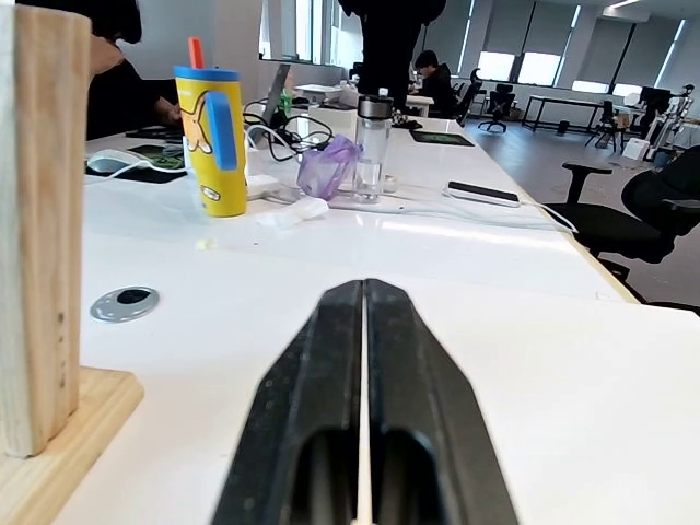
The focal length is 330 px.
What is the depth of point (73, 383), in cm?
18.4
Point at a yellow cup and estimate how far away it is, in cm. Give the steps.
Pixel: (208, 92)
Edges: (188, 144), (244, 135)
Apparent span = sqrt((244 - 188)^2 + (144 - 135)^2) = 57 px
True span ≈ 7.4 cm
Distance = focal length * true span / apparent span = 330 * 7.4 / 57 = 42.8 cm
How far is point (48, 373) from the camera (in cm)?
16.6
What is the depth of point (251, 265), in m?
0.371
